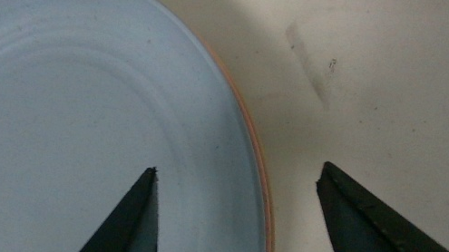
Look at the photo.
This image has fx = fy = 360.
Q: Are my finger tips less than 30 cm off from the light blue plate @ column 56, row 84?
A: yes
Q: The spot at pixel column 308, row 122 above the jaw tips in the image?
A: yes
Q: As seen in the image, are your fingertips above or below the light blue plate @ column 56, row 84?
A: below
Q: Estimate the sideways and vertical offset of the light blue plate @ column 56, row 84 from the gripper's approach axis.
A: left: 8.2 cm, then down: 2.5 cm
